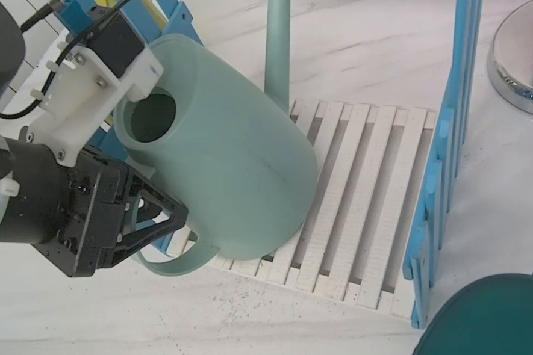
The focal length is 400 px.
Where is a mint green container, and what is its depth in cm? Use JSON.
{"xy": [224, 147], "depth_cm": 29.7}
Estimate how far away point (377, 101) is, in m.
0.486
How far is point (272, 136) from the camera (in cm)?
32.9
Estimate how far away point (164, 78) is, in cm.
27.9
